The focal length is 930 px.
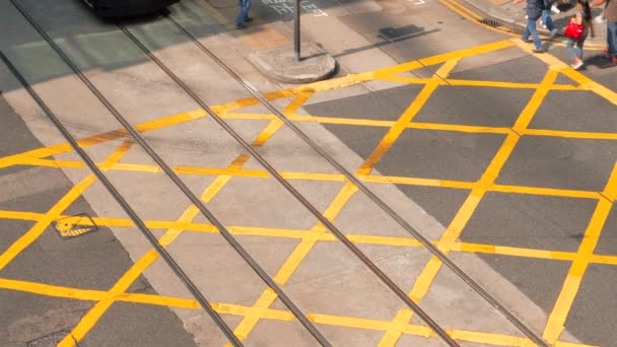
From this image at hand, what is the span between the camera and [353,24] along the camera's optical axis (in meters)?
20.6

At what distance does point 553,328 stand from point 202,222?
5374mm

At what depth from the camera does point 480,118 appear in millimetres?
17062

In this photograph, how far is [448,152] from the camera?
630 inches

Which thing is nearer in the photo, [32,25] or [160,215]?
[160,215]

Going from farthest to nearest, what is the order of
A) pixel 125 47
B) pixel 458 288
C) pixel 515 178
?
1. pixel 125 47
2. pixel 515 178
3. pixel 458 288

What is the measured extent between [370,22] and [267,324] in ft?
33.5

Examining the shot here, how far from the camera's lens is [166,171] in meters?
15.3

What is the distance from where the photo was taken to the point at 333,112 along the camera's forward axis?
56.6ft

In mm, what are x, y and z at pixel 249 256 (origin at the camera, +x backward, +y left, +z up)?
(-13445, 859, -1197)

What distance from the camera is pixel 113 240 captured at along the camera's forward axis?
13758mm

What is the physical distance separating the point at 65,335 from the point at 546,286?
6.56 meters

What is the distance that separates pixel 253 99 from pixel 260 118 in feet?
2.38

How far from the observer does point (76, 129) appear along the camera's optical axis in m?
16.5

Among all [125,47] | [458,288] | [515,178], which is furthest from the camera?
[125,47]

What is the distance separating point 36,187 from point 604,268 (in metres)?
8.88

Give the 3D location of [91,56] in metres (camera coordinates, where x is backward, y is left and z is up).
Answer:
(-19.08, 4.45, 2.41)

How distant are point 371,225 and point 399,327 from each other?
7.52ft

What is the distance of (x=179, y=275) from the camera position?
13062 millimetres

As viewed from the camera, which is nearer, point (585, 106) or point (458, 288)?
point (458, 288)

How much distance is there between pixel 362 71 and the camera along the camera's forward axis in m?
18.7

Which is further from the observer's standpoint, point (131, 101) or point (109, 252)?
point (131, 101)

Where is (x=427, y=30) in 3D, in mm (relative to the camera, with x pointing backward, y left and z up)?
(-20344, -2611, 3122)
